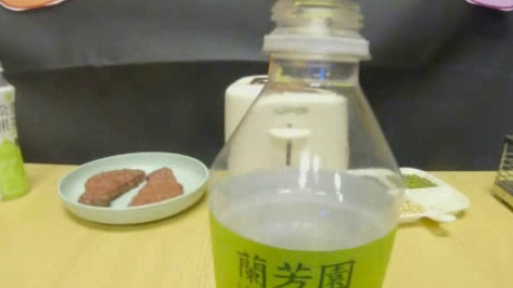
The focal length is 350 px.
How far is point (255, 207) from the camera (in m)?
0.097
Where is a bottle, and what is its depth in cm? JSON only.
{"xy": [305, 198], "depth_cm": 9.5}
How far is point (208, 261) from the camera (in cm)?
31.0
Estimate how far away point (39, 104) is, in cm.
51.8
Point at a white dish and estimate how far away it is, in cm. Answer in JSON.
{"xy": [116, 214], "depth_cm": 33.2}
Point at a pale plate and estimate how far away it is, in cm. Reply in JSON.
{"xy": [439, 198], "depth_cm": 41.1}
